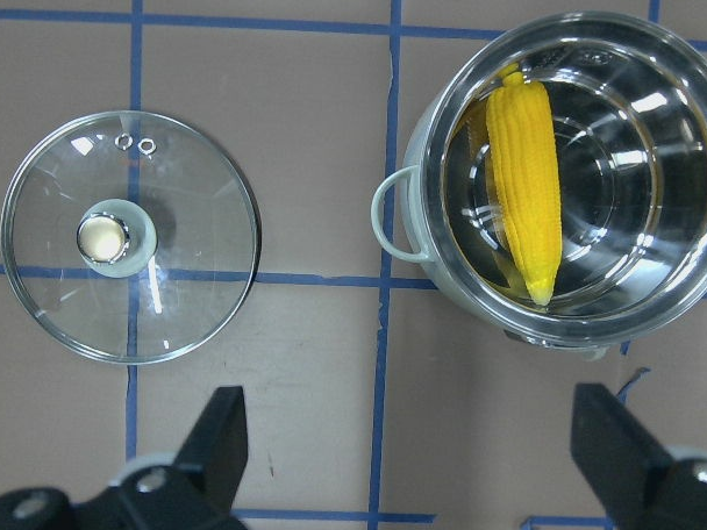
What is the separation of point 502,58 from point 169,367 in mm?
400

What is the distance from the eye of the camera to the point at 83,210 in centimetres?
51.5

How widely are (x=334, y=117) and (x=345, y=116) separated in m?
0.011

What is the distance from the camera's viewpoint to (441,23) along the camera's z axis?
0.502 meters

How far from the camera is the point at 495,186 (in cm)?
44.8

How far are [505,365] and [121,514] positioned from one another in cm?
47.3

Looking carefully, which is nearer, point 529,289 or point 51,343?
point 529,289

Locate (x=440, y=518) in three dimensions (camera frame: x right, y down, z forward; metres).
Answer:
(0.086, 0.252, 0.535)

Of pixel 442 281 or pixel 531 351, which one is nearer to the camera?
pixel 442 281

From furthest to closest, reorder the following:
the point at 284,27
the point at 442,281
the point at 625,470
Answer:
the point at 284,27 > the point at 442,281 > the point at 625,470

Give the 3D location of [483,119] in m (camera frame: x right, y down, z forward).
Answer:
(0.107, -0.121, 0.448)

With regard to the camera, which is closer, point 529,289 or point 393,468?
point 529,289

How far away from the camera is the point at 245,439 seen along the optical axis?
146 millimetres

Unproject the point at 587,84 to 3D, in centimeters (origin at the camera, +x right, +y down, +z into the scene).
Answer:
(18.7, -14.5, 43.0)

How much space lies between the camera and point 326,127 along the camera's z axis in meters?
0.509

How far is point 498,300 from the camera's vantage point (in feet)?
1.280

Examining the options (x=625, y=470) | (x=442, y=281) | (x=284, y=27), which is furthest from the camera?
(x=284, y=27)

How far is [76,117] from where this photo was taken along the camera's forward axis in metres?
0.510

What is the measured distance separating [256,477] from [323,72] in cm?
39.2

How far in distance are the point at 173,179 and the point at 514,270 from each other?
12.61 inches

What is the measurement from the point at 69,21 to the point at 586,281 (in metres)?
0.518

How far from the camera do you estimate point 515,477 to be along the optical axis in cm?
53.1

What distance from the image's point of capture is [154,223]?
515 mm
